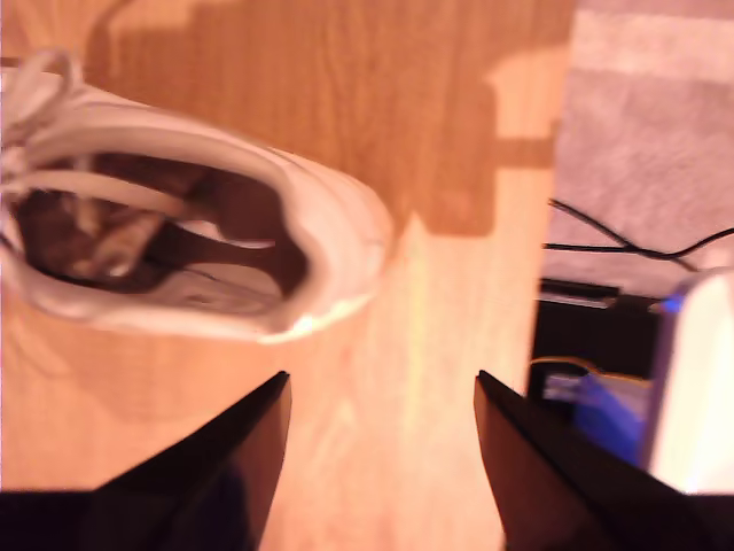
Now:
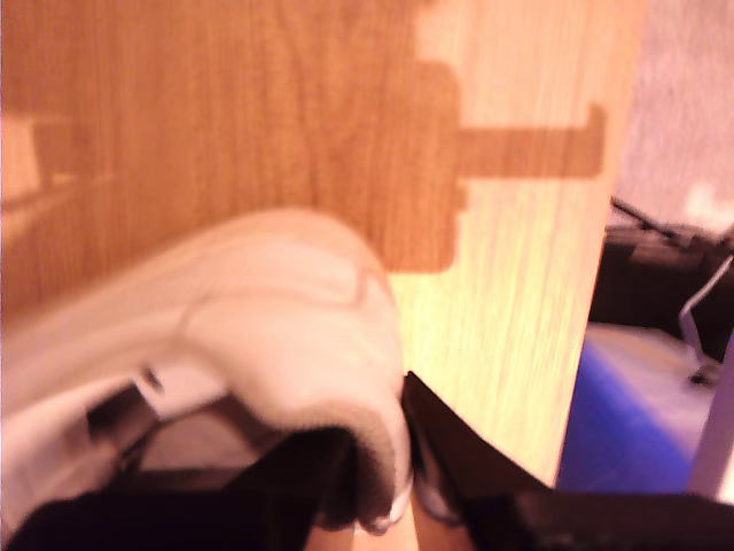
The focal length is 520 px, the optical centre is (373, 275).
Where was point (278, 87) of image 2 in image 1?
[323, 109]
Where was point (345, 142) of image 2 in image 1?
[366, 146]
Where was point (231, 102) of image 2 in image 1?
[292, 119]
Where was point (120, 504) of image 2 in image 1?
on the gripper
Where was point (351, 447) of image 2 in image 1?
on the gripper
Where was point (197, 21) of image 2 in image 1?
[275, 67]
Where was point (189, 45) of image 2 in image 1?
[268, 82]
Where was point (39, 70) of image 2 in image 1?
[170, 96]
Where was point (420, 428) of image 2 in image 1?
on the gripper
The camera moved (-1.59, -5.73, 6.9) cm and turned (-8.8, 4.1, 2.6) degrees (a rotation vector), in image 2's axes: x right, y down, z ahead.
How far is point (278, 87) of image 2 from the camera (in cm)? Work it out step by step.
In image 1: (323, 109)
Lens distortion: small
With the camera's turn undone = (323, 109) rotated by (8.8, -4.1, -2.6) degrees = (271, 17)
Disparity in y = 17 − 87 = -70 px
Pixels from centre = 17 − 275 = -258 px
Depth = (focal length × move down − pixels from centre × move ahead) ÷ disparity = (520 × (-5.73) − (-258) × 6.9) ÷ (-70) = (-2979.6 − (-1780.2)) ÷ (-70) = -1199.4 ÷ (-70) = 17.1 cm
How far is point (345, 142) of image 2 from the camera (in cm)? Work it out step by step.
In image 1: (366, 146)
Lens distortion: small
With the camera's turn undone = (366, 146) rotated by (8.8, -4.1, -2.6) degrees = (319, 58)
Disparity in y = 58 − 142 = -84 px
Pixels from centre = 58 − 275 = -217 px
Depth = (focal length × move down − pixels from centre × move ahead) ÷ disparity = (520 × (-5.73) − (-217) × 6.9) ÷ (-84) = (-2979.6 − (-1497.3)) ÷ (-84) = -1482.3 ÷ (-84) = 17.6 cm
